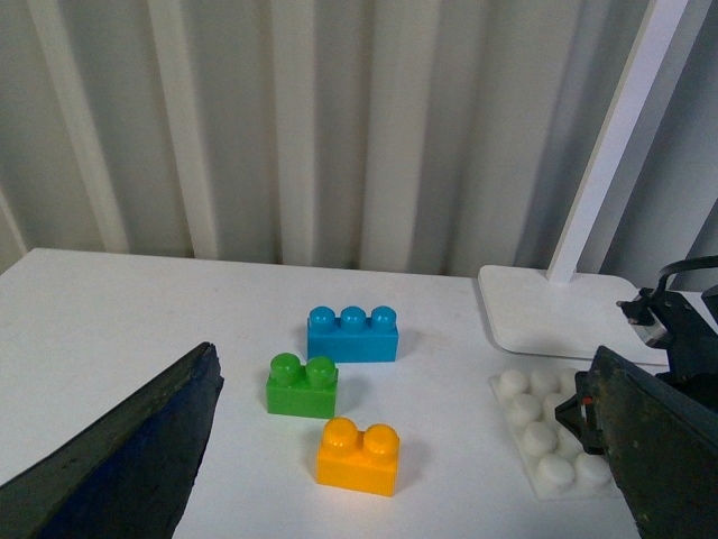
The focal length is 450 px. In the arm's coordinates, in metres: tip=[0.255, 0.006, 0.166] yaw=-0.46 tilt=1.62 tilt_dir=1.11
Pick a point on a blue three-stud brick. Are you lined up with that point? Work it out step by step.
Blue three-stud brick: at (353, 335)
Going straight down, the gripper lands: below the picture
Offset right in the picture ≈ -0.008 m
Offset up in the picture ≈ 0.309 m
Picture right, in the arm's axes = (cos(yaw), sin(yaw)) = (cos(-0.46), sin(-0.46)) = (0.896, -0.444)
Picture up, in the arm's axes = (-sin(yaw), cos(yaw)) = (0.444, 0.896)
Move = offset right × picture right + offset up × picture up = -0.008 × (0.896, -0.444) + 0.309 × (0.444, 0.896) = (0.130, 0.280) m
New position = tip + move = (0.255, 0.006) + (0.130, 0.280) = (0.385, 0.286) m
Distance to move = √(0.130² + 0.280²) = 0.309 m
Lined up (within 0.02 m)? 0.309 ≥ 0.02, so no
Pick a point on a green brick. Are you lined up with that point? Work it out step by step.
Green brick: at (301, 387)
Going straight down, the gripper lands: below the picture
Offset right in the picture ≈ -0.055 m
Offset up in the picture ≈ 0.233 m
Picture right, in the arm's axes = (cos(yaw), sin(yaw)) = (cos(-0.46), sin(-0.46)) = (0.896, -0.444)
Picture up, in the arm's axes = (-sin(yaw), cos(yaw)) = (0.444, 0.896)
Move = offset right × picture right + offset up × picture up = -0.055 × (0.896, -0.444) + 0.233 × (0.444, 0.896) = (0.054, 0.233) m
New position = tip + move = (0.255, 0.006) + (0.054, 0.233) = (0.309, 0.239) m
Distance to move = √(0.054² + 0.233²) = 0.239 m
Lined up (within 0.02 m)? 0.239 ≥ 0.02, so no
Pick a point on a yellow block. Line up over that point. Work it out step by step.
Yellow block: at (360, 454)
Going straight down, the gripper lands: below the picture
Offset right in the picture ≈ -0.002 m
Offset up in the picture ≈ 0.168 m
Picture right, in the arm's axes = (cos(yaw), sin(yaw)) = (cos(-0.46), sin(-0.46)) = (0.896, -0.444)
Picture up, in the arm's axes = (-sin(yaw), cos(yaw)) = (0.444, 0.896)
Move = offset right × picture right + offset up × picture up = -0.002 × (0.896, -0.444) + 0.168 × (0.444, 0.896) = (0.073, 0.151) m
New position = tip + move = (0.255, 0.006) + (0.073, 0.151) = (0.328, 0.157) m
Distance to move = √(0.073² + 0.151²) = 0.168 m
Lined up to begin with (within 0.02 m)? 0.168 ≥ 0.02, so no
